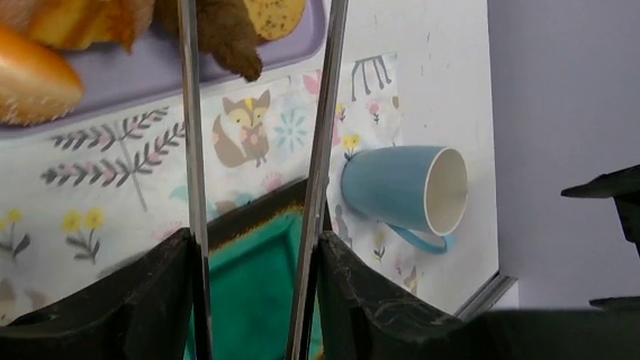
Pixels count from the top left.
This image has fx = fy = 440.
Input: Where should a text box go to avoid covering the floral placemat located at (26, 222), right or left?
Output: right
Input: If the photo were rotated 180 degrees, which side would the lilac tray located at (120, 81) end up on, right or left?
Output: right
